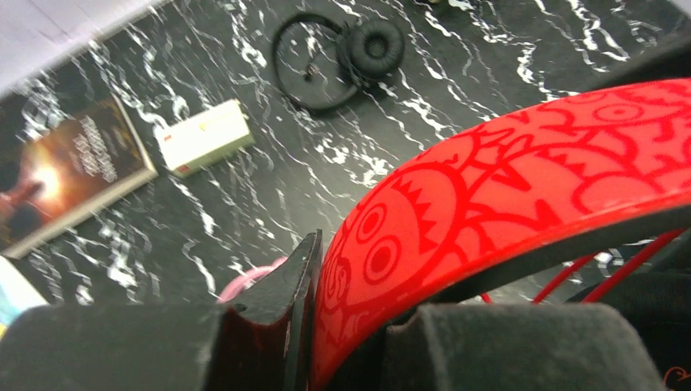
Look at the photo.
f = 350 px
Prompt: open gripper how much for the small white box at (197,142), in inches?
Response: 2.5 inches

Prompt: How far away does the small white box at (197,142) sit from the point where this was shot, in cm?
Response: 44.8 centimeters

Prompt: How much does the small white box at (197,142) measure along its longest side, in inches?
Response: 4.4 inches

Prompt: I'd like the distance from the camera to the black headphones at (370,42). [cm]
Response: 43.8 centimeters

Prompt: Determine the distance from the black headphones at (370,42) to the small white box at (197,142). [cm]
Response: 25.2 centimeters

